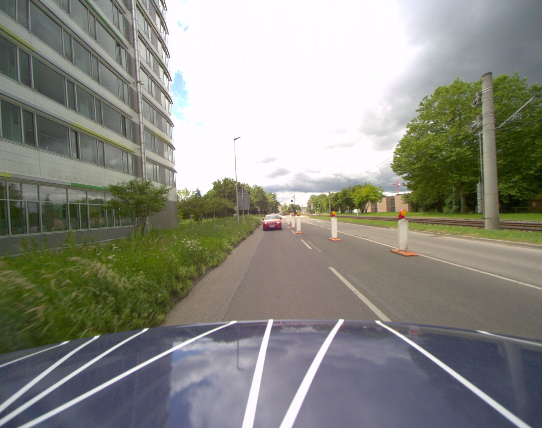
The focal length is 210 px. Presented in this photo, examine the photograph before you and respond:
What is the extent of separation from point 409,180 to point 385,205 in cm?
4631

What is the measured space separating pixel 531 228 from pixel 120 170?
106ft

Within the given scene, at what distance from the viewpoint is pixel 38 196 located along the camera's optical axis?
38.5 feet

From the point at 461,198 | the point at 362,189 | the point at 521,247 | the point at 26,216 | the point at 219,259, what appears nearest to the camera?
the point at 219,259

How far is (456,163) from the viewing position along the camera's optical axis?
2641cm

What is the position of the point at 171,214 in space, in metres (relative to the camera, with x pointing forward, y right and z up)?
(26.62, -12.77, -0.09)

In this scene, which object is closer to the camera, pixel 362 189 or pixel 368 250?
pixel 368 250

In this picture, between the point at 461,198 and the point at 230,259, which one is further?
the point at 461,198

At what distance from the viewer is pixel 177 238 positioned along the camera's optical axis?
9074 mm

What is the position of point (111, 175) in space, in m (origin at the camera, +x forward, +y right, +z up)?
(17.15, -13.12, 3.18)

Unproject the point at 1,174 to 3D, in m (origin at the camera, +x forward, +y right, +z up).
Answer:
(10.20, -13.14, 1.94)

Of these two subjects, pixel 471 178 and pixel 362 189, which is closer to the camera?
pixel 471 178

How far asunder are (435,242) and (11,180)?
2070 centimetres

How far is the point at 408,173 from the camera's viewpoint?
1245 inches

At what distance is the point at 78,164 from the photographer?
14.3 metres

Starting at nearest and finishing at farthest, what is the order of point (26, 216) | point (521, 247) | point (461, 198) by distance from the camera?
point (521, 247)
point (26, 216)
point (461, 198)

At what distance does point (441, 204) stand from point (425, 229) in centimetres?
3678

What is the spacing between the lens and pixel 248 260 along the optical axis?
755 cm

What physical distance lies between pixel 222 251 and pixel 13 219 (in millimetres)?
11554

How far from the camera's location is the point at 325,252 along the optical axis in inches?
331

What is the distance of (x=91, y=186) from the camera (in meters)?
15.2

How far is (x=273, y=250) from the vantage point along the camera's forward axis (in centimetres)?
934

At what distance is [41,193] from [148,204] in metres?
7.43
